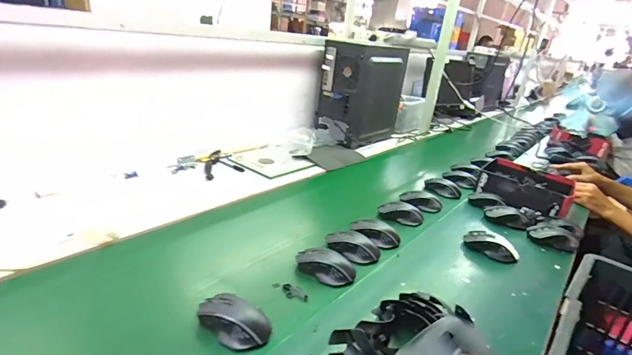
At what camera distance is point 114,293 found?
2.599ft

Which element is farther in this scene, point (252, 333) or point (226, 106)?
point (226, 106)

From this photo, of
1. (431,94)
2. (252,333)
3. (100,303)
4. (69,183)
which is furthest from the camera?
(431,94)

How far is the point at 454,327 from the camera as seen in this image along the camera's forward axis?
508mm

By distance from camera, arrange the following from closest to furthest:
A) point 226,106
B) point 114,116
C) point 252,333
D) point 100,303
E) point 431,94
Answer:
point 252,333, point 100,303, point 114,116, point 226,106, point 431,94

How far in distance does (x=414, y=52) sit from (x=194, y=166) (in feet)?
4.062

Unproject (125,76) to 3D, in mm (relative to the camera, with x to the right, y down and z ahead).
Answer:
(-522, -278, 1009)

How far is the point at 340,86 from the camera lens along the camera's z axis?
4.555 feet

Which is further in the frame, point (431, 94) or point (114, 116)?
point (431, 94)

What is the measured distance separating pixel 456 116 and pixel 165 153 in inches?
67.66

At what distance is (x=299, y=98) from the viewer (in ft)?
4.668

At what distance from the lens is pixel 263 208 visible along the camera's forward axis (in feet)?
3.296

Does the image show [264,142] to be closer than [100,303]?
No

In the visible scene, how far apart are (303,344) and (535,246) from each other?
662 mm

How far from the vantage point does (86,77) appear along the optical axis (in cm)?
93.3

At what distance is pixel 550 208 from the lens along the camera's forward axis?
1.002m

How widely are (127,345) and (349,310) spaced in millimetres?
506

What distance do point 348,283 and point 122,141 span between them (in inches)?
29.82

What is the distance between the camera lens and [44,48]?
84.2 cm

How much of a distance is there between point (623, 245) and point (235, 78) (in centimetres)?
136.4

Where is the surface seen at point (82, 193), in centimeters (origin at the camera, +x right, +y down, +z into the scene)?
(-55.2, 3.8, 87.1)

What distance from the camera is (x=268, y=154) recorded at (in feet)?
4.165

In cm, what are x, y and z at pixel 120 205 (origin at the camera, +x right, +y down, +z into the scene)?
(-46.4, 6.7, 87.3)
